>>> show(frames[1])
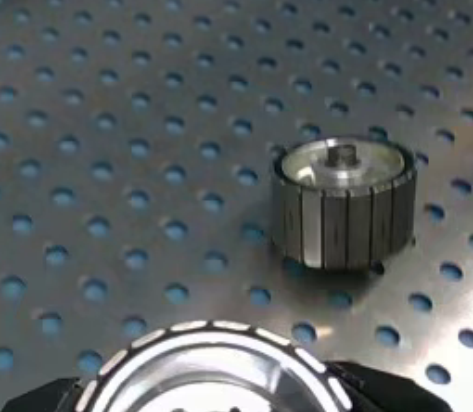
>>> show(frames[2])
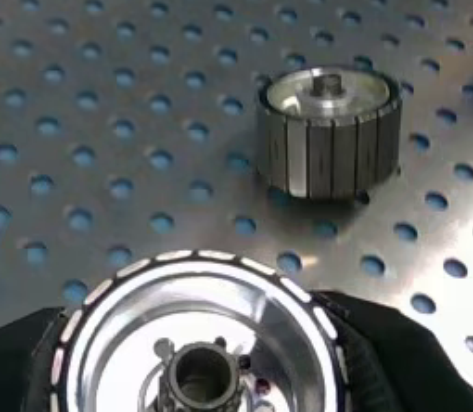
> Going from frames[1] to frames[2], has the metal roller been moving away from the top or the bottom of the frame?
the bottom
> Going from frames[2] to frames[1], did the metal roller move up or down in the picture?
down
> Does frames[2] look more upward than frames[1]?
no
